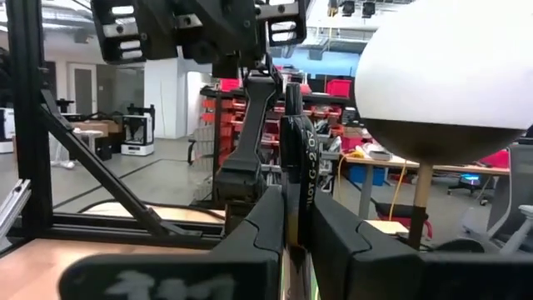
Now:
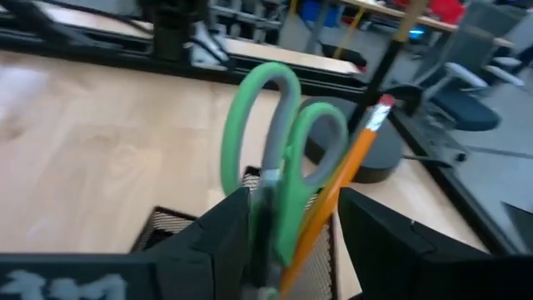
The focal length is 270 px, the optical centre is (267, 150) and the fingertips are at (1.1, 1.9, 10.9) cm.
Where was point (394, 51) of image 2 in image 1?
[419, 214]
